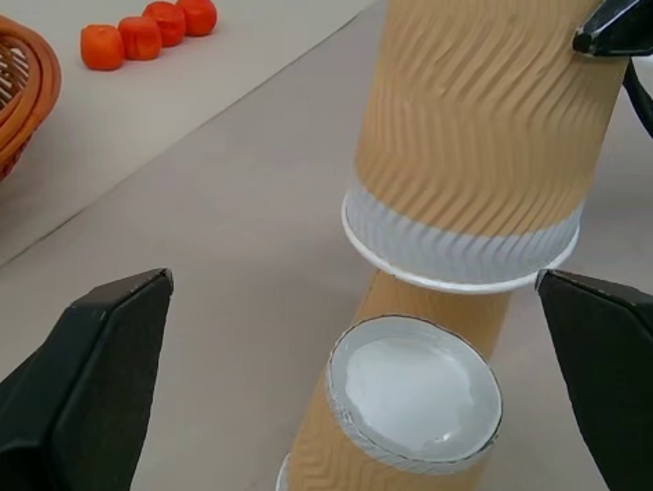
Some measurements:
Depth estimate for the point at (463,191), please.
~14.6cm
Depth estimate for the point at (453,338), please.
~18.1cm
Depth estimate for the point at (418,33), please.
~13.4cm
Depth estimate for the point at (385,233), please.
~16.2cm
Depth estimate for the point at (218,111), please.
~43.3cm
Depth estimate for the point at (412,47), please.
~13.7cm
